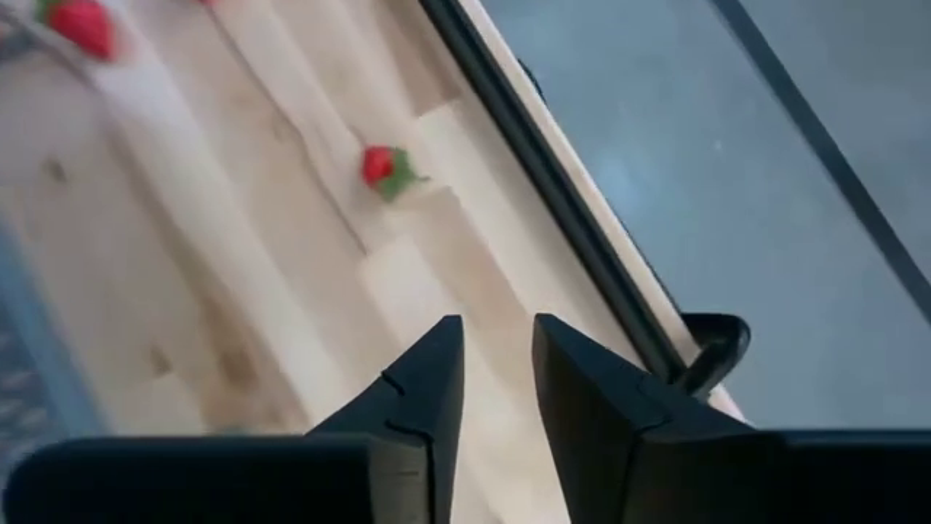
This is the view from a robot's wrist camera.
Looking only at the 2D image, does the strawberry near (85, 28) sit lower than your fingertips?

No

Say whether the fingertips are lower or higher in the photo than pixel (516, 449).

Higher

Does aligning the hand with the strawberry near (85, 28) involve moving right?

No

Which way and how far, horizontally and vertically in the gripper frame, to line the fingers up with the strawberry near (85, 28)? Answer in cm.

Left by 25.9 cm and up by 9.0 cm

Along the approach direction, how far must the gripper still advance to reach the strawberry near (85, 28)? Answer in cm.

Roughly 24.4 cm

